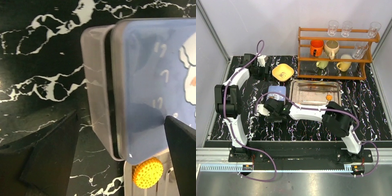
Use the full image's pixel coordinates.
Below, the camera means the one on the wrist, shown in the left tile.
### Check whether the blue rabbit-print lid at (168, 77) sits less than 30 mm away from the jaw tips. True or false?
False.

